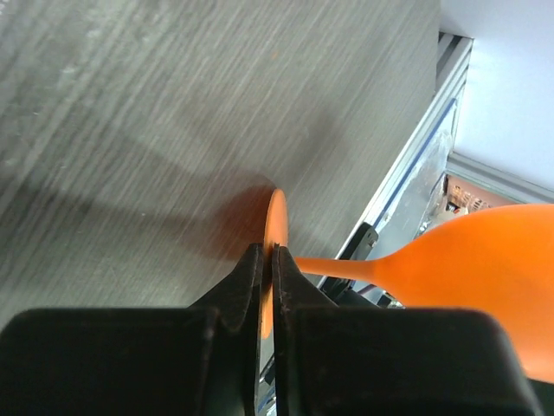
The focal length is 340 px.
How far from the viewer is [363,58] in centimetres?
18.9

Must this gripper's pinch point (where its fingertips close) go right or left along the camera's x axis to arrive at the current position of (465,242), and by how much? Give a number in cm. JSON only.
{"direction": "right", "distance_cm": 9.4}

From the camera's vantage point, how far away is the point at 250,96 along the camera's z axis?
0.434 feet

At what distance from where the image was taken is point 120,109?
0.094 metres

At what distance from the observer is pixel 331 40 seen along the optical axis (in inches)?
6.18

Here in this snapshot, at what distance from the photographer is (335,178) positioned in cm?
24.1

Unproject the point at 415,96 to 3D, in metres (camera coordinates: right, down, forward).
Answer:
(0.123, -0.100, 0.292)

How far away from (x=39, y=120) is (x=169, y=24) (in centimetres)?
4.2

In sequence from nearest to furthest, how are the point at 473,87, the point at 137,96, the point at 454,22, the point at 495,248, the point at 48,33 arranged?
the point at 48,33 → the point at 137,96 → the point at 495,248 → the point at 454,22 → the point at 473,87

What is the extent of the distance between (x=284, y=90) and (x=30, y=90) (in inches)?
3.79

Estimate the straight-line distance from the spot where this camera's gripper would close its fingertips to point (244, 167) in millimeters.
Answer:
39

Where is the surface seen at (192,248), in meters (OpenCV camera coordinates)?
(-0.035, 0.016, 0.151)

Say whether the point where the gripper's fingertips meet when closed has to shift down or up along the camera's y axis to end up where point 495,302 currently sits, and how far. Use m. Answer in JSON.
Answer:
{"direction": "down", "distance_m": 0.023}

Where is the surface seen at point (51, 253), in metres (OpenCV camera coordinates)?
(-0.065, 0.012, 0.099)

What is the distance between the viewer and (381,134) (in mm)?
271

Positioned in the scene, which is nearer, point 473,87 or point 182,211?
point 182,211

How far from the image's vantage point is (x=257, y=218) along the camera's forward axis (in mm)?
183

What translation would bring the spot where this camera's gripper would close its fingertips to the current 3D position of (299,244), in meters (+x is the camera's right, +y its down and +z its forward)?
(0.022, 0.006, 0.099)

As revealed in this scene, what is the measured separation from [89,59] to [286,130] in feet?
0.315

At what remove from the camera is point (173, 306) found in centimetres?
16.1

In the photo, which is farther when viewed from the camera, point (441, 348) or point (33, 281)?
point (33, 281)

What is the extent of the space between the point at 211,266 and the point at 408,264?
0.097 metres

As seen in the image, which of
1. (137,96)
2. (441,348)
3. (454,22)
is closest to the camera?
(441,348)

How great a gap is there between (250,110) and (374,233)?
276 millimetres

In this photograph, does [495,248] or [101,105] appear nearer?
[101,105]

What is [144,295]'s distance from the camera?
141 millimetres

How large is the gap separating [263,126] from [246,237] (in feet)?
0.205
